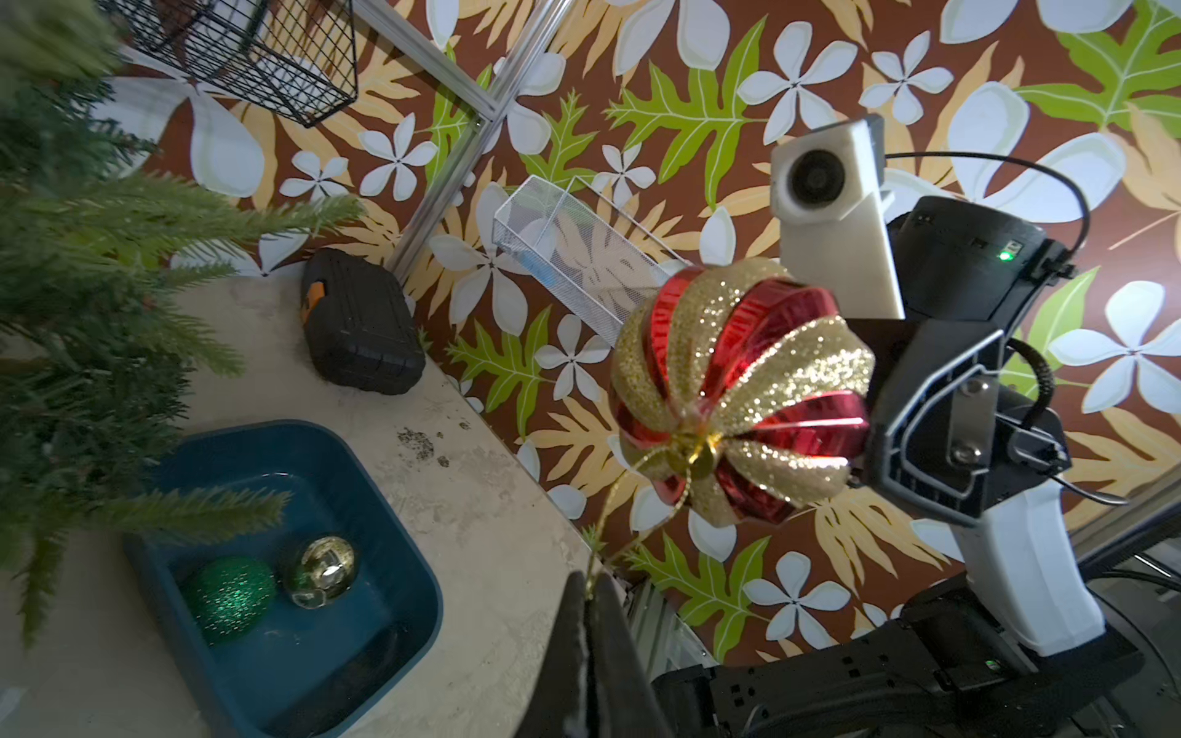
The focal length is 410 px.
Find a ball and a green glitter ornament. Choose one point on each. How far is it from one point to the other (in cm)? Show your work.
Ball: pixel (742, 390), depth ≈ 9.5 cm
Green glitter ornament: pixel (230, 598), depth ≈ 29.1 cm
Offset in the image plane ≈ 32.4 cm
Depth offset = 29.1 - 9.5 = 19.6 cm
Distance = √(offset in the image plane² + depth offset²) = √(32.4² + 19.6²) = 37.9 cm
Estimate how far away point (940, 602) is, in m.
0.372
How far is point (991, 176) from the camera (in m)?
0.512
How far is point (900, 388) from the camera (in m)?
0.114
